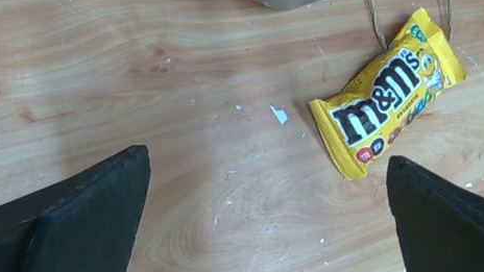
<question>Is the yellow packet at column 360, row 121 positioned less than 3 in from the arm's fingertips? (yes/no)</question>
<answer>no</answer>
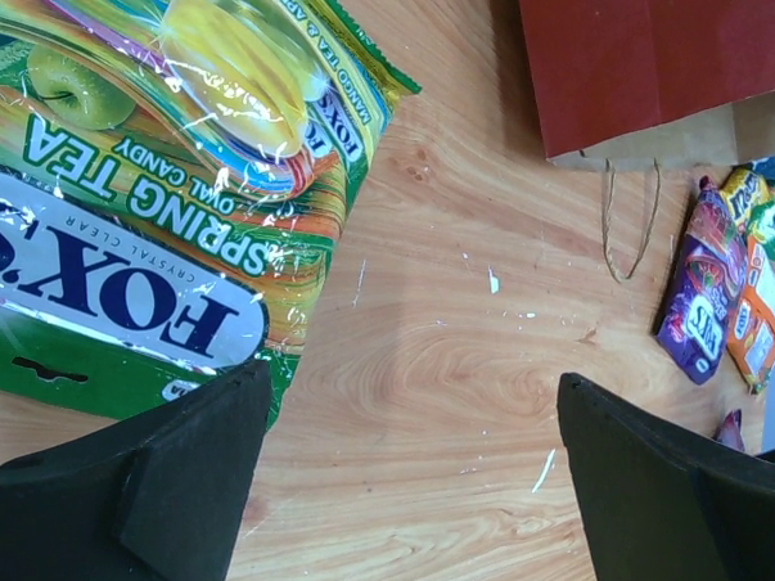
<question>Is the purple packet at column 710, row 273 positioned less than 10 in from the arm's fingertips? (yes/no)</question>
<answer>no</answer>
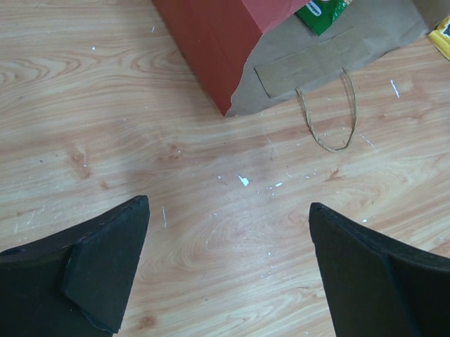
<question>Is the paper bag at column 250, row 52 positioned less than 2.3 in from the arm's fingertips? (yes/no)</question>
<answer>no</answer>
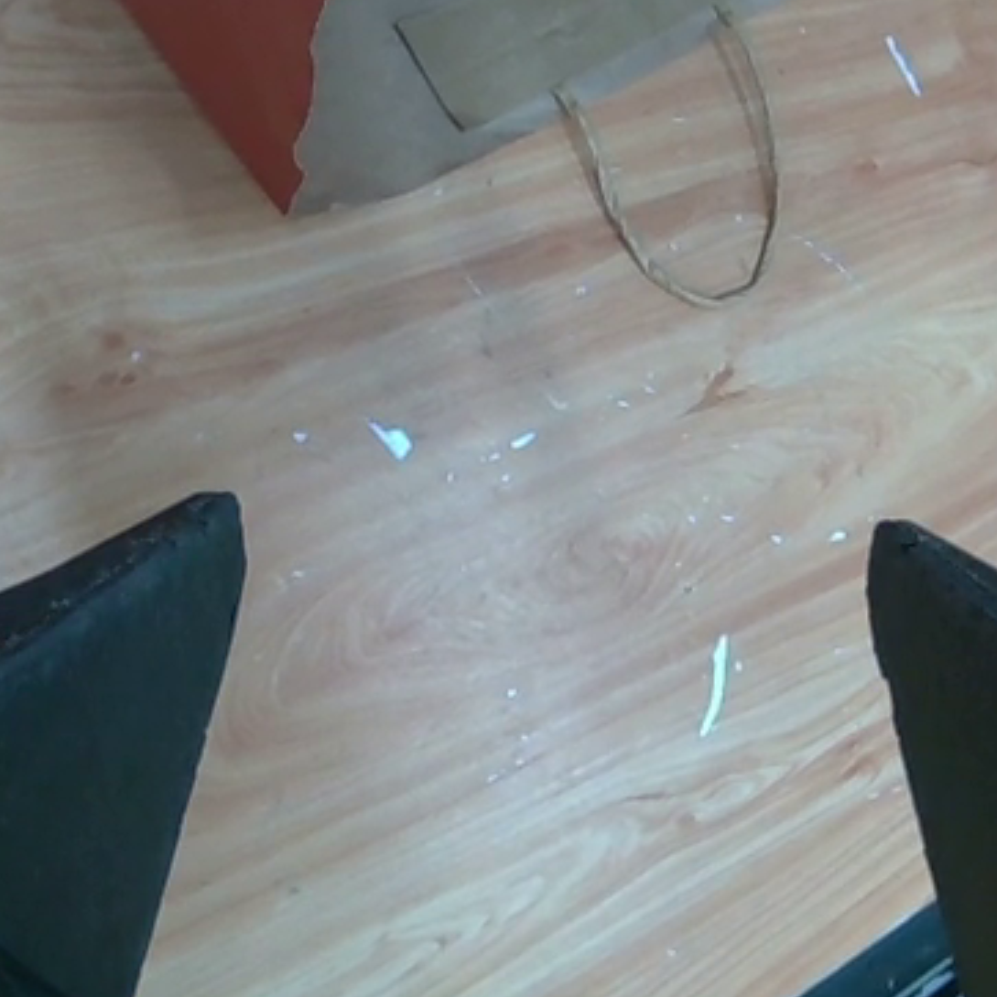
<question>Is the bag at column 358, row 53 positioned less than 5.1 in from the arm's fingertips? (yes/no)</question>
<answer>no</answer>
